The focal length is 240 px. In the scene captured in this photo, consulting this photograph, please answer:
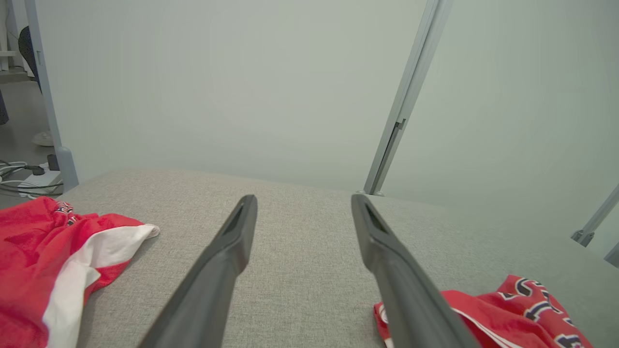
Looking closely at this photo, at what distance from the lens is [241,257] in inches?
3.10

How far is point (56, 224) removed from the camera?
21.7cm

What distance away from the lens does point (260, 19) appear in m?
0.565

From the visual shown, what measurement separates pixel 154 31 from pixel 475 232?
83.7 centimetres

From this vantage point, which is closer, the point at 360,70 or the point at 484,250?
the point at 484,250

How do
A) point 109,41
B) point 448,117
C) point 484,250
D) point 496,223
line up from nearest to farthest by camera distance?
point 484,250 < point 496,223 < point 109,41 < point 448,117

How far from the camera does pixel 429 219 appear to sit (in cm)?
44.2

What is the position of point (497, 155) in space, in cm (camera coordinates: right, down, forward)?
(63.9, -10.0, 77.9)

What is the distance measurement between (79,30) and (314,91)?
0.602 metres

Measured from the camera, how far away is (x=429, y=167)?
79.4cm

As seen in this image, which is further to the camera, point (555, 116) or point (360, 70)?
point (555, 116)

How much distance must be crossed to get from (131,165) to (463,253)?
86.3 centimetres

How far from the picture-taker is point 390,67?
0.643 meters

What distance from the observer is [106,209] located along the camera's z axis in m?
0.301

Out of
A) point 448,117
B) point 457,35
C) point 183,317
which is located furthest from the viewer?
point 448,117

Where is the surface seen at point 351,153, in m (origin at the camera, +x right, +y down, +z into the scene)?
(0.135, -0.099, 0.747)

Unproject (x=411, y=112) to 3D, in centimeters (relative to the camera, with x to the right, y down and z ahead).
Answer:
(31.1, -21.9, 71.0)

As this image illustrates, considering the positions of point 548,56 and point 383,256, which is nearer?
point 383,256

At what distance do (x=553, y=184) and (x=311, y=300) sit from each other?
110.1cm

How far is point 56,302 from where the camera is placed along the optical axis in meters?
0.152

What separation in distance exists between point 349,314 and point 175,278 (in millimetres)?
172

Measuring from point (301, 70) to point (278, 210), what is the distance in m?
0.433

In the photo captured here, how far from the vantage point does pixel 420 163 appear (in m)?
0.787
